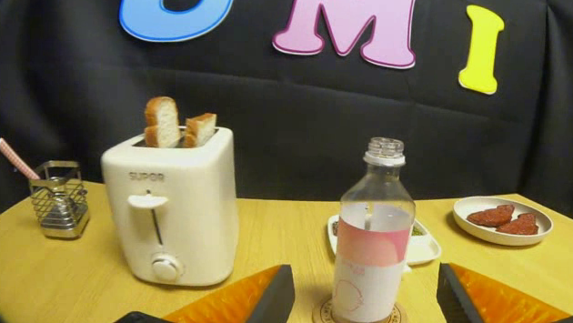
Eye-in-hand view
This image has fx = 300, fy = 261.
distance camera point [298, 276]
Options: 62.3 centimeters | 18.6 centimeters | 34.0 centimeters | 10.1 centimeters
34.0 centimeters
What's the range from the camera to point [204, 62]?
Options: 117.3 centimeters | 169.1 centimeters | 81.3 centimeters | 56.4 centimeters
56.4 centimeters
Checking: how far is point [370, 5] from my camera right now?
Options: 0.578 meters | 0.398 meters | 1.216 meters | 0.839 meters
0.578 meters
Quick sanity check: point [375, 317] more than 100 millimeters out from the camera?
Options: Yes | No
Yes
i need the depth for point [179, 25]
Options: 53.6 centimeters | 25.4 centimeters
53.6 centimeters
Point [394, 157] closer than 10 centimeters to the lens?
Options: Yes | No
No
